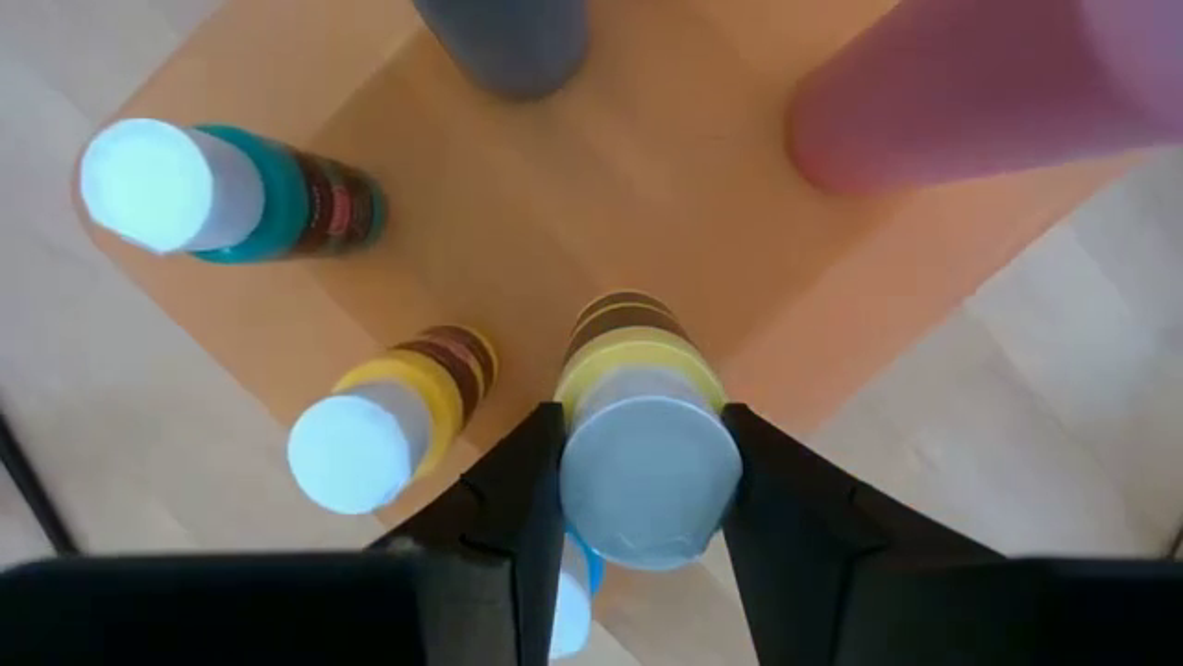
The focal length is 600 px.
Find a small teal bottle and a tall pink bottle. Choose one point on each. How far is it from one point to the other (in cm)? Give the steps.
Small teal bottle: pixel (204, 191), depth ≈ 12.3 cm
Tall pink bottle: pixel (984, 86), depth ≈ 11.2 cm
Difference in the image plane ≈ 15.4 cm
Depth difference = 12.3 - 11.2 = 1.1 cm
Total distance = sqrt(difference in the image plane^2 + depth difference^2) = sqrt(15.4^2 + 1.1^2) = 15.4 cm
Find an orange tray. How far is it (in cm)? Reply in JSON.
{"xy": [621, 184], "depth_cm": 22.0}
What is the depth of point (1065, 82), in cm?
9.5
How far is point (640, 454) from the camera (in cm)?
8.3
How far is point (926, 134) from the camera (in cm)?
13.9
